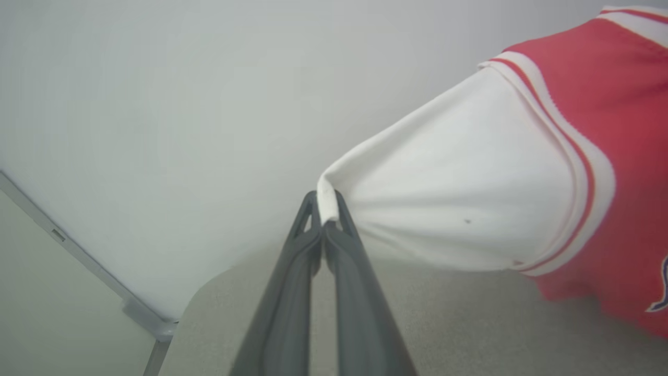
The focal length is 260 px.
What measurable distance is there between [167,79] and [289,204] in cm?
36.8

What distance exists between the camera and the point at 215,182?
23.44 inches

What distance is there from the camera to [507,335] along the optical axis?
0.257 meters

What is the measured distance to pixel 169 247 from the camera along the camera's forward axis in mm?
673

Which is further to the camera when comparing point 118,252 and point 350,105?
point 118,252

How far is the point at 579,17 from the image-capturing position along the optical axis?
0.496 metres

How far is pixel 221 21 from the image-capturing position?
445 mm

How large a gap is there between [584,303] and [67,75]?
0.868 m

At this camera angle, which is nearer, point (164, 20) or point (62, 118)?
point (164, 20)

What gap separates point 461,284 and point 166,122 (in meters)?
0.601

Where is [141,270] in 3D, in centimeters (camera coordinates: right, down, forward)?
(-54.3, 25.5, 70.5)

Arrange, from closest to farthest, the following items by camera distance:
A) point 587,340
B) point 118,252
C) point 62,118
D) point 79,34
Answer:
1. point 587,340
2. point 79,34
3. point 62,118
4. point 118,252

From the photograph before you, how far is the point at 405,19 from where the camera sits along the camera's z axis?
0.473 metres

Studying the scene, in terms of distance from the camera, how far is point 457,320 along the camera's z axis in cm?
28.5

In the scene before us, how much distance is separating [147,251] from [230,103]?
0.481m

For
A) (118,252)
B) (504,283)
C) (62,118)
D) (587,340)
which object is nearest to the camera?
(587,340)

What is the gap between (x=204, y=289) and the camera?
497 mm

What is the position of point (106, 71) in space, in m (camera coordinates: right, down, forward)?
(-0.428, -0.209, 0.461)

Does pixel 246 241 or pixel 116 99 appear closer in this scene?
pixel 116 99

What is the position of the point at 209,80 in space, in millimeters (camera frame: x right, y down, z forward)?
(-239, -196, 490)

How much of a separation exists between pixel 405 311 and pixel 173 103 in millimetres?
552

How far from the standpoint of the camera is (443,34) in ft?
1.610

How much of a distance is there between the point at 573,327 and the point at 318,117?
0.500 metres
